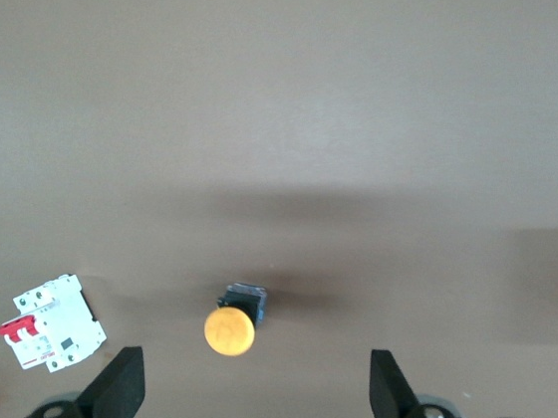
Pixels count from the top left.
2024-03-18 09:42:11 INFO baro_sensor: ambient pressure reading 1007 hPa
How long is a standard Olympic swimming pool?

An Olympic swimming pool is 50 metres long.

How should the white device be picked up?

Gently, by its plastic sides.

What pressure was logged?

The logged pressure was 1007 hPa.

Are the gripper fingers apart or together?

Wide apart.

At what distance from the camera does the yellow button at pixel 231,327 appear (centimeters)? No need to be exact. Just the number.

29

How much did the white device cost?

Can't tell from a photo.

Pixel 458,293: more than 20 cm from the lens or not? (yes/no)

Yes

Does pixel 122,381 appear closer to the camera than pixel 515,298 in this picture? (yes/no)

Yes

